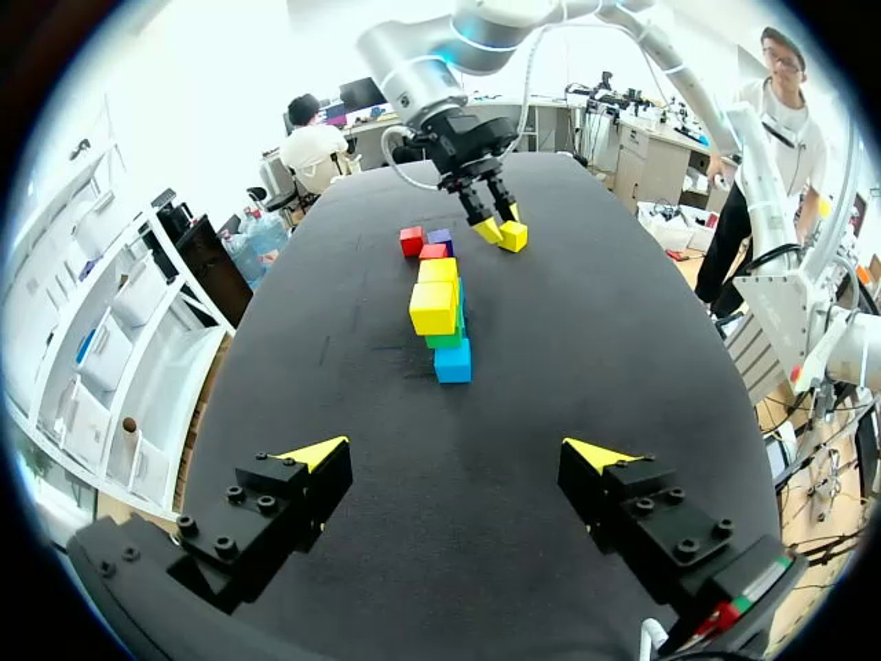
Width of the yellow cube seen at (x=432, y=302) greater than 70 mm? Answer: no
